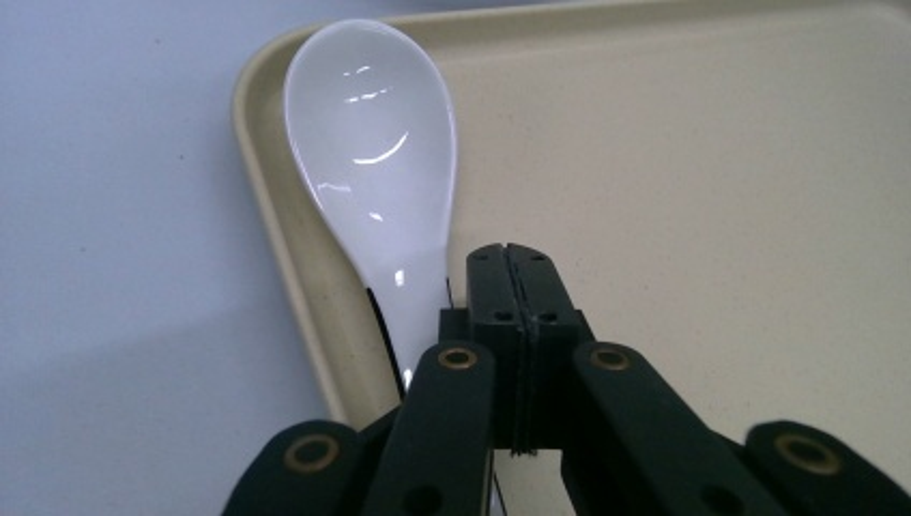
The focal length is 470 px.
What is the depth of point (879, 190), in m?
0.17
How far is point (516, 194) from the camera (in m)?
0.13
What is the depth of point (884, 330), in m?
0.14
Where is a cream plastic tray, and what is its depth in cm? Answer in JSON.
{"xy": [684, 132], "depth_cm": 16.4}
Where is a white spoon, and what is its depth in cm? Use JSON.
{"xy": [368, 106], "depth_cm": 9.8}
